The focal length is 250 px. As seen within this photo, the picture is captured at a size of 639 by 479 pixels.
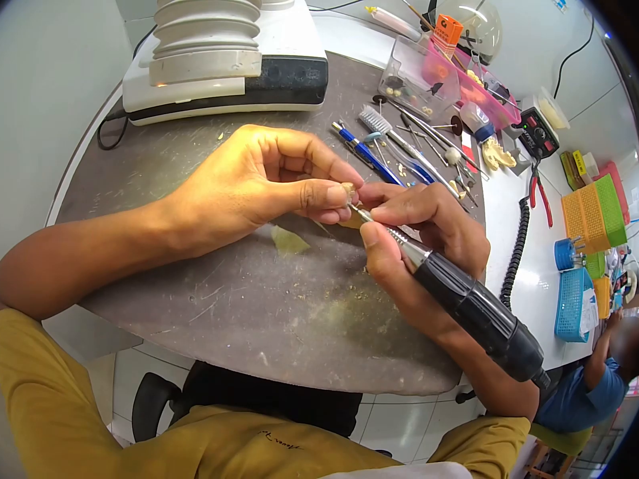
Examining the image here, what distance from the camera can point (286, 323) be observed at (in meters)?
0.18

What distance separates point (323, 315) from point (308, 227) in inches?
2.91

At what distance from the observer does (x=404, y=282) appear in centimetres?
13.7

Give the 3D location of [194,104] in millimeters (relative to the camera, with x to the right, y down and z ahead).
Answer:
(-107, -123, 174)

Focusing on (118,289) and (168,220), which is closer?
(168,220)

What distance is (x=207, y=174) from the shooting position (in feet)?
0.43

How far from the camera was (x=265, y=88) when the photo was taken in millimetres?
178

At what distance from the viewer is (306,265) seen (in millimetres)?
199

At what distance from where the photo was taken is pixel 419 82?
290 millimetres

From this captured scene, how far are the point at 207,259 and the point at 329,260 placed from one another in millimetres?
100

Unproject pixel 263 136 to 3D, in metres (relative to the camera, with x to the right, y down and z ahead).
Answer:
(-0.034, -0.067, 0.145)

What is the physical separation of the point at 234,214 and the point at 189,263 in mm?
79

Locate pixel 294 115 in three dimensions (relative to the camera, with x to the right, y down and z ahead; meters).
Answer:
(-0.023, -0.129, 0.231)

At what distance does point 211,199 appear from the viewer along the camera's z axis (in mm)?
127

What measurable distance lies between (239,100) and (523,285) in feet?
1.40

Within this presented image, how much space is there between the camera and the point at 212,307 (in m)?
0.17

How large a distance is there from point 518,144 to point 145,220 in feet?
1.86

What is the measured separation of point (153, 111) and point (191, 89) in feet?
0.15

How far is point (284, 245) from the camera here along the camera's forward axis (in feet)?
0.65
